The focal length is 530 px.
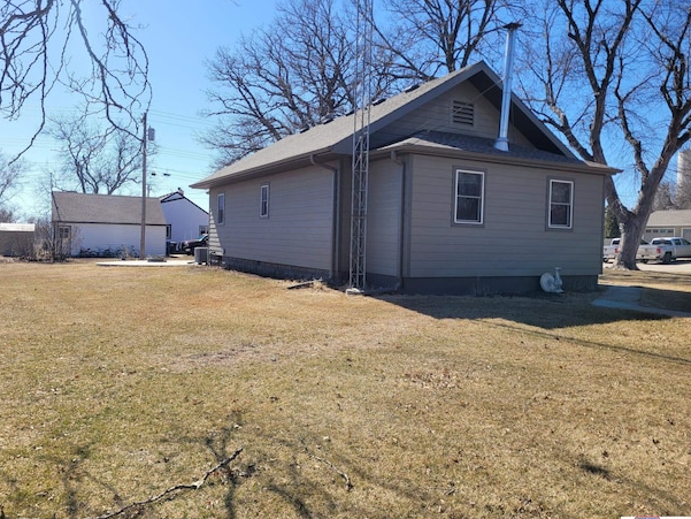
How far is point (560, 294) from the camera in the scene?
1259cm

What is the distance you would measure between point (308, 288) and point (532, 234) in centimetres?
548

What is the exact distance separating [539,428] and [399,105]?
32.8 ft

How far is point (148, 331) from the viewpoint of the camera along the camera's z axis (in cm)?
728

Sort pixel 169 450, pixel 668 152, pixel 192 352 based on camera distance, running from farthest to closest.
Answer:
pixel 668 152 > pixel 192 352 > pixel 169 450

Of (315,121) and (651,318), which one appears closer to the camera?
(651,318)

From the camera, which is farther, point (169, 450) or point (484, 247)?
point (484, 247)

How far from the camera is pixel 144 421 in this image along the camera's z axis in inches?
154

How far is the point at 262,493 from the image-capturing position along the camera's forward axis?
9.66 ft

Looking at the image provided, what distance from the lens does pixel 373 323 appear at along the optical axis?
8.15m

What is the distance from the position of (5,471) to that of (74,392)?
1492mm

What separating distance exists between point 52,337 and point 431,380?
488 centimetres

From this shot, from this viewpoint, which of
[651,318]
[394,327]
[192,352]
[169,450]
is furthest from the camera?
[651,318]

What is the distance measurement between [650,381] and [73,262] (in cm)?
2548

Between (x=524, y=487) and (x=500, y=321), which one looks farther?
(x=500, y=321)

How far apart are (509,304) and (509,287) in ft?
7.06

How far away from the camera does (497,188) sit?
12.1 metres

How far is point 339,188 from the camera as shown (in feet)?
41.1

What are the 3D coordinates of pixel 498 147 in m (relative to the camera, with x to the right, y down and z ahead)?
(3.60, -2.63, 12.60)

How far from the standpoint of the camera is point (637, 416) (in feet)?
14.2

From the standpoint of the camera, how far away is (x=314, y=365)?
561 centimetres

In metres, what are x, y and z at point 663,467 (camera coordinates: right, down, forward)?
(2.02, 1.32, 3.40)

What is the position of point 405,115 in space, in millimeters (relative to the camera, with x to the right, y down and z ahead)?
(1433, -3448, 12794)
